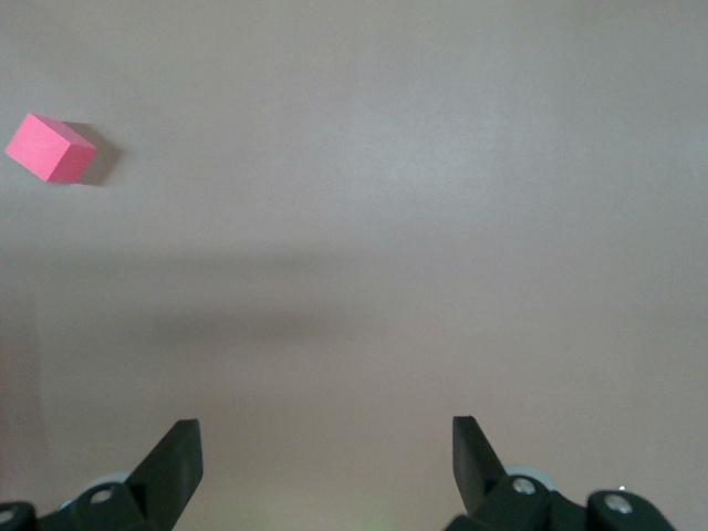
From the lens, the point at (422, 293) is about 0.620 m away.
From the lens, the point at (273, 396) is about 0.644 m away.
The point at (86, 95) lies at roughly 0.567 m from the camera.
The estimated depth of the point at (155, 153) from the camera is 0.581 m.
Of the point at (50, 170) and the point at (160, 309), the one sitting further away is the point at (160, 309).
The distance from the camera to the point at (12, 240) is 0.598 m.
